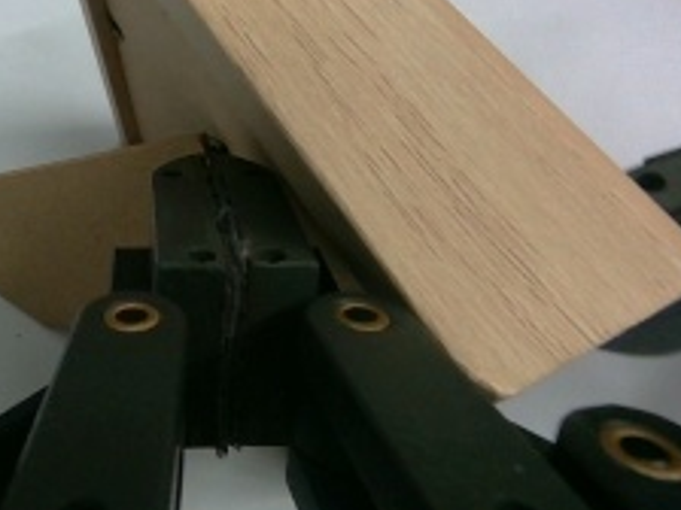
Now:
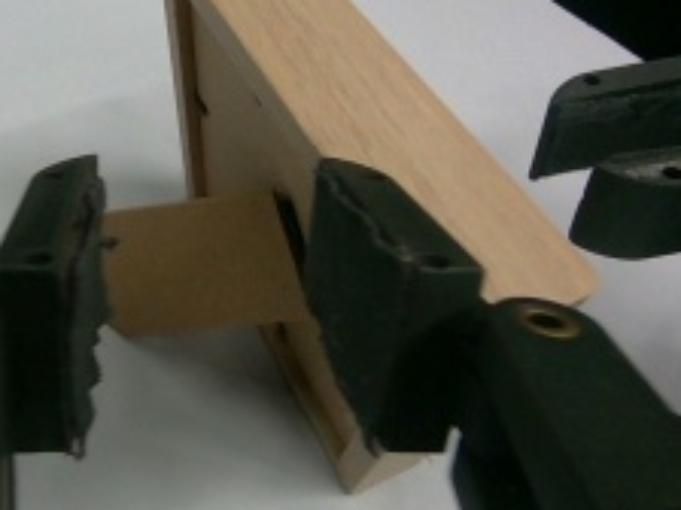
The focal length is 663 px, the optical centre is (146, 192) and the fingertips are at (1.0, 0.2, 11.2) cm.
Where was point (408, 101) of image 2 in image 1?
out of view
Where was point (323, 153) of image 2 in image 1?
[253, 78]
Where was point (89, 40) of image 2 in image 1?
out of view
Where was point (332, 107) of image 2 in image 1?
[267, 7]
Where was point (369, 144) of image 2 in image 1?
[323, 56]
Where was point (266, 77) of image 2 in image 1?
out of view
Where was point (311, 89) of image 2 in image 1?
out of view
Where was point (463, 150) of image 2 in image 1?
[469, 54]
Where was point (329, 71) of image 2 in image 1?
out of view
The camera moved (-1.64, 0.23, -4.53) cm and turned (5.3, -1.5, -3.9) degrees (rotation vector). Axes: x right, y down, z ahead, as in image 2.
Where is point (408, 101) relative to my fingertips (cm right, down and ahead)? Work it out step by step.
Match in image 1: out of view, so can't triangulate
Depth by eye ≈ 12.7 cm
Right of the camera = (x - centre x) · depth / focal length = (408 - 146) · 12.7 / 663 = 5.0 cm
Down from the camera = (y - centre y) · depth / focal length = (101 - 192) · 12.7 / 663 = -1.7 cm
From the fingertips = (right, down, depth) - fingertips = (5.0, -1.7, 12.7) - (1.0, 0.2, 11.2) = (4.0, -1.9, 1.5) cm
Between the fingers? no
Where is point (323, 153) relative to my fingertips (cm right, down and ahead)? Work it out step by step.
Match in image 1: (253, 78)
Lens distortion: small
Corrected for the turn = (253, 78) rotated by (-5.3, 1.5, 3.9) degrees = (275, 148)
Disparity in x = 275 - 323 = -48 px
Pixels from centre = 275 - 146 = 129 px
Depth = (focal length · move right - pixels from centre · move ahead) / disparity = (663 · (-1.64) - 129 · (-4.53)) / (-48) = (-1087.32 - (-584.37)) / (-48) = -502.95 / (-48) = 10.5 cm
Right of the camera = (x - centre x) · depth / focal length = (323 - 146) · 10.5 / 663 = 2.8 cm
Down from the camera = (y - centre y) · depth / focal length = (153 - 192) · 10.5 / 663 = -0.6 cm
From the fingertips = (right, down, depth) - fingertips = (2.8, -0.6, 10.5) - (1.0, 0.2, 11.2) = (1.8, -0.8, -0.7) cm
Between the fingers? yes
